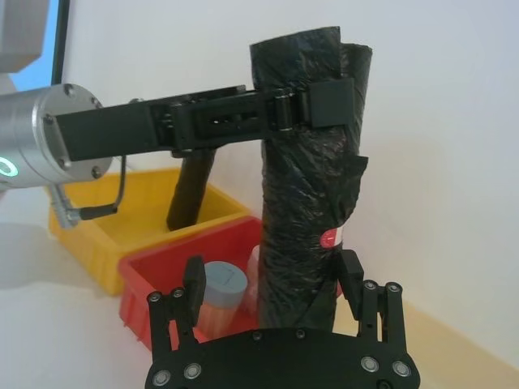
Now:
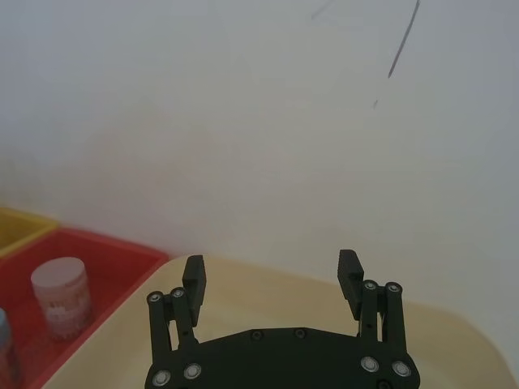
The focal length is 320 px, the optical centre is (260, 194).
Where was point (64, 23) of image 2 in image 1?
hidden
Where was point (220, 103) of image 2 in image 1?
[470, 164]
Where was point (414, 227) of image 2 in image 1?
out of view
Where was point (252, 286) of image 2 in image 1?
[422, 336]
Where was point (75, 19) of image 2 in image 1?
hidden
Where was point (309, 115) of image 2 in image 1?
out of view
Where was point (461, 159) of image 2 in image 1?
out of view
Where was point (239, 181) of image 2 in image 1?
[454, 237]
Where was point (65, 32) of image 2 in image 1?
hidden
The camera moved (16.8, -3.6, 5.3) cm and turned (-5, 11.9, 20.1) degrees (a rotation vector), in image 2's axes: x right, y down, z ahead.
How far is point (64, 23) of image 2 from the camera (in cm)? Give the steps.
In image 1: hidden, so can't triangulate
Depth ≈ 34.3 cm
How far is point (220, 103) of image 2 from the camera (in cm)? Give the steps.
In image 1: (470, 164)
Lens distortion: small
Without the rotation = (470, 164) rotated by (5, -11.9, -20.1) degrees = (364, 86)
Parallax in x = 364 - 220 = 144 px
Pixels from centre = 364 - 260 = 104 px
Depth = (focal length * move right - pixels from centre * move ahead) / parallax = (320 * 16.8 - 104 * 5.3) / 144 = (5376 - 551.2) / 144 = 4824.8 / 144 = 33.5 cm
